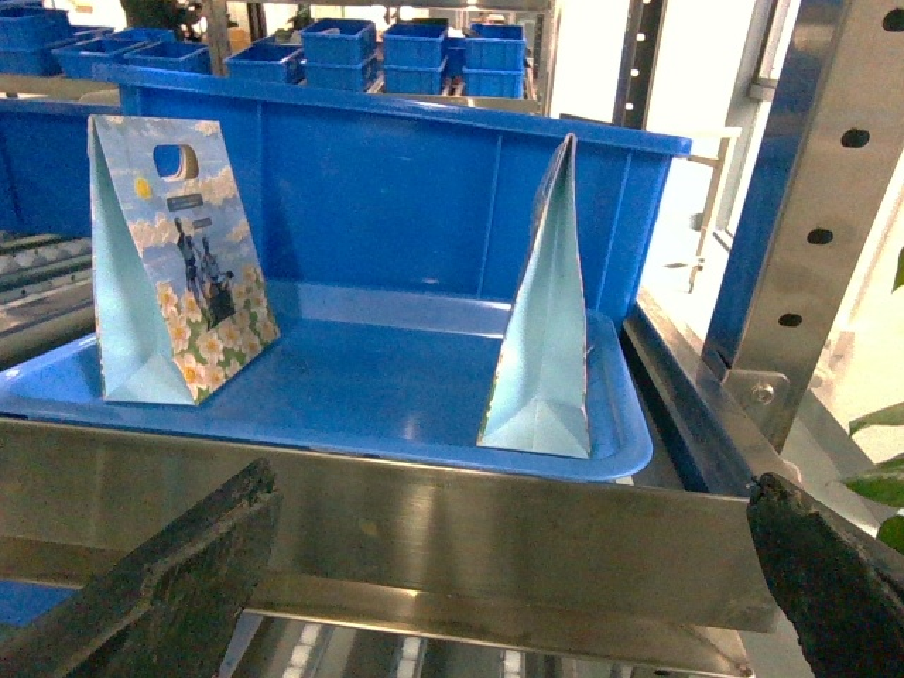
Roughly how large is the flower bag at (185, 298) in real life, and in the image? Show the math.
Actual size ≈ 17.0 cm
Edge pixels: (177, 119), (190, 404)
Apparent size = √((190 − 177)² + (404 − 119)²) = 285 px
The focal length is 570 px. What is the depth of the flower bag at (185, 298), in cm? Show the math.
Depth = focal length × actual size ÷ apparent size = 570 × 17.0 ÷ 285 = 34.0 cm
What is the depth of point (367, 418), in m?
0.331
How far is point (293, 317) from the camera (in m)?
0.484
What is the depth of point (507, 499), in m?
0.232
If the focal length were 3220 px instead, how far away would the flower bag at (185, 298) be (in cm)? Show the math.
Depth = focal length × actual size ÷ apparent size = 3220 × 17.0 ÷ 285 = 192.1 cm
